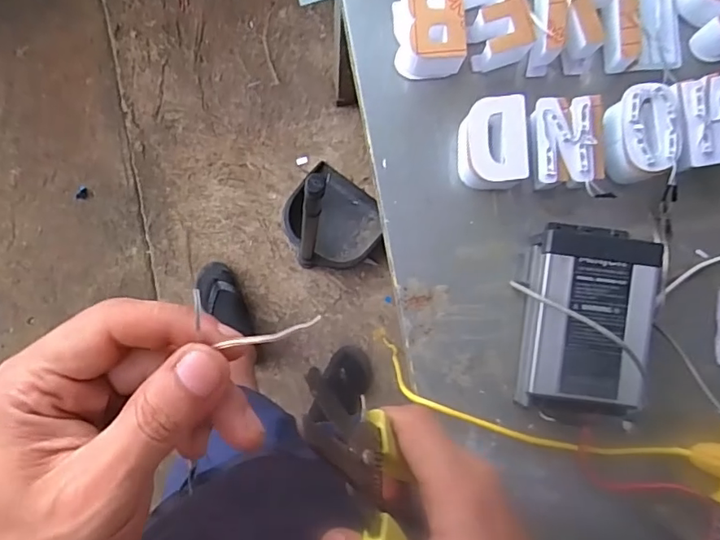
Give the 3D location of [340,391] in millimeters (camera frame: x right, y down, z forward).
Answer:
(-50, 295, 1288)

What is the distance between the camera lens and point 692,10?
62.1 centimetres

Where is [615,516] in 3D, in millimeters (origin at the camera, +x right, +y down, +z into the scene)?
(281, 273, 602)

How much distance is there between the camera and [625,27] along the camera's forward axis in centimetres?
58.3

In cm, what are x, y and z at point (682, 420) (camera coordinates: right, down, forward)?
(33.0, 15.7, 57.5)

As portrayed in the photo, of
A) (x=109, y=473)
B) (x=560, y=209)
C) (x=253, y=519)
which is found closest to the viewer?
(x=109, y=473)

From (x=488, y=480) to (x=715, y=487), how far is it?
0.45m

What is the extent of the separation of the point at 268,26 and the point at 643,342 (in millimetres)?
1240

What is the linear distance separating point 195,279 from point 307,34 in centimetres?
69.1

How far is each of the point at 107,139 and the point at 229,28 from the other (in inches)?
16.80

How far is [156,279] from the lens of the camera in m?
1.34

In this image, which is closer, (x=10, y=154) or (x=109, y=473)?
(x=109, y=473)

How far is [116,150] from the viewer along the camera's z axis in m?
1.38

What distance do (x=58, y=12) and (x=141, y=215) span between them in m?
0.56

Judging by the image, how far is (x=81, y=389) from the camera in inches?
6.94

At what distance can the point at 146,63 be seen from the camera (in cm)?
138.9

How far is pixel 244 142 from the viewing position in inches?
54.83

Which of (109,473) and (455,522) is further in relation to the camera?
(455,522)

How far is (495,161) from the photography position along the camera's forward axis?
56.5 cm

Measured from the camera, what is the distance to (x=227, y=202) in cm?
138.1

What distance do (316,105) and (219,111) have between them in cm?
25.0

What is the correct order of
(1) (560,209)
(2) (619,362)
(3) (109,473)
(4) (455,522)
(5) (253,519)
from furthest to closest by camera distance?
(1) (560,209) > (2) (619,362) > (5) (253,519) > (4) (455,522) > (3) (109,473)

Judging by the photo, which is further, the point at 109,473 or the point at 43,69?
the point at 43,69
